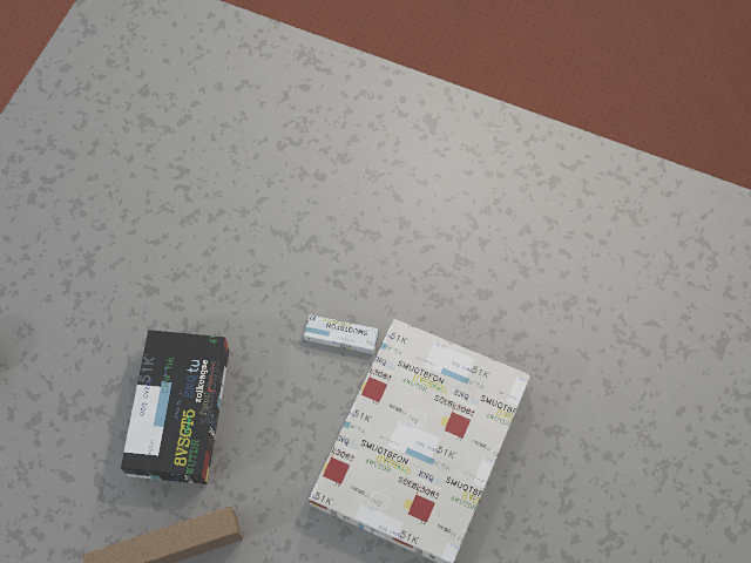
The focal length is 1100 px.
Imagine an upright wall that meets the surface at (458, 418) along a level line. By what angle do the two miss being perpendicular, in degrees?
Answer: 0
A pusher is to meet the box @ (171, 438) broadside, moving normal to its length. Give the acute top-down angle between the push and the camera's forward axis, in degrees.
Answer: 84
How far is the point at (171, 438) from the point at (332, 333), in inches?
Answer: 6.9
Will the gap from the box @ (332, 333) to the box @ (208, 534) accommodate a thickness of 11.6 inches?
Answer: No.
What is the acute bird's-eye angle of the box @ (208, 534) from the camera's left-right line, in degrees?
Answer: 18
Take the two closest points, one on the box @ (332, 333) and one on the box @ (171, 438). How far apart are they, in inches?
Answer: 2.8
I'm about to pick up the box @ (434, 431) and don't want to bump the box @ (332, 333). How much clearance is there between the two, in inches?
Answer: 0.3
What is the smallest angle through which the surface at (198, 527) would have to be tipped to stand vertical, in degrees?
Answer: 90
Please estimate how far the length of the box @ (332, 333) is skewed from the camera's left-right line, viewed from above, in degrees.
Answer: 13
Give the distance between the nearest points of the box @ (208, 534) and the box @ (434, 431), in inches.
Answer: 2.5
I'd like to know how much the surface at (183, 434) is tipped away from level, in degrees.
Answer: 0
